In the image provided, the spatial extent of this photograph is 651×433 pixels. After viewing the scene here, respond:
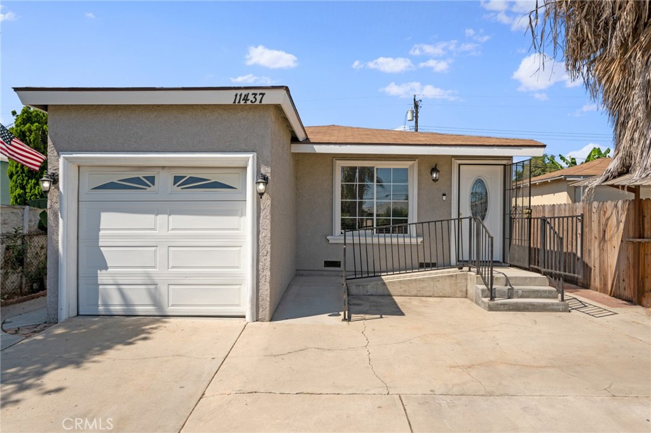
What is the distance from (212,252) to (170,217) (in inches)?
32.3

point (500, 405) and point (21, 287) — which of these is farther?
point (21, 287)

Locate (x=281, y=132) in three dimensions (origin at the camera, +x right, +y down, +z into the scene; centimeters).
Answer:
(-75, -143, 661)

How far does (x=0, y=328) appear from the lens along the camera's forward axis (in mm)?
5344

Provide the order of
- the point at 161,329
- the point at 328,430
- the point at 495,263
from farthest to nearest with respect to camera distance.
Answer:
the point at 495,263, the point at 161,329, the point at 328,430

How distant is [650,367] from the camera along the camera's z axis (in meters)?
4.15

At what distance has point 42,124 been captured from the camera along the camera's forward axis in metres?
12.0

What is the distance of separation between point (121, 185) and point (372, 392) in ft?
15.4

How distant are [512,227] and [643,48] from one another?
12.6 feet

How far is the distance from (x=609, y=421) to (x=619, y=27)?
19.5 ft

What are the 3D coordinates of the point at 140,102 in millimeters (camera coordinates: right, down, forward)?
(-2573, -1585, 5410)

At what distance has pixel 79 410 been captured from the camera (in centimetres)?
319

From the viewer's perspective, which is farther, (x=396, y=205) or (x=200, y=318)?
(x=396, y=205)

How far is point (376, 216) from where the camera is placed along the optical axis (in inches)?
347

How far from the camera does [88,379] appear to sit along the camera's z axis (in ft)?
12.3

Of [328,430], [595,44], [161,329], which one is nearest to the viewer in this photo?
[328,430]

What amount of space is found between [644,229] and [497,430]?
5863mm

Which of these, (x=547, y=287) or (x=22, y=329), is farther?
(x=547, y=287)

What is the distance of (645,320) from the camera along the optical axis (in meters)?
5.97

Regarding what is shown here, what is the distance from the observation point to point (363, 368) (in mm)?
4051

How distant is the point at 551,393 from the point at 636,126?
5.09 metres

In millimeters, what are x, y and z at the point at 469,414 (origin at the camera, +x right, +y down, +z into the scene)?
(1174, 1612, 3166)

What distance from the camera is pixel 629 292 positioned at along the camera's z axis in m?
6.94
